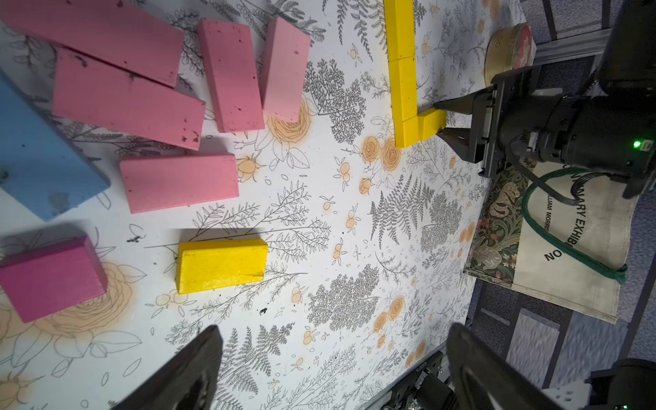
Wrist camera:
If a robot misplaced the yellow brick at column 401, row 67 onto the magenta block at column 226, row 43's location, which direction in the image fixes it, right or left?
right

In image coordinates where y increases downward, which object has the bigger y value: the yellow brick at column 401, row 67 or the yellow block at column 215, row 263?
the yellow block

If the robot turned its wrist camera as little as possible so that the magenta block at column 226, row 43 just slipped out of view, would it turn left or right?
right

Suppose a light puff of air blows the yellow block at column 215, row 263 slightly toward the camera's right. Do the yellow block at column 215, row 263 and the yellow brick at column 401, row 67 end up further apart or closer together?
closer together

